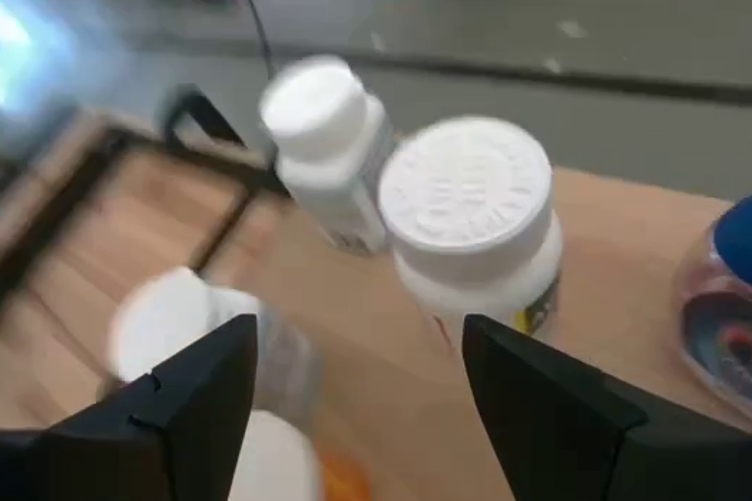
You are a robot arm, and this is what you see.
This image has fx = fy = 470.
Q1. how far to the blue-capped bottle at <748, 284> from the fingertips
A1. about 9.1 cm

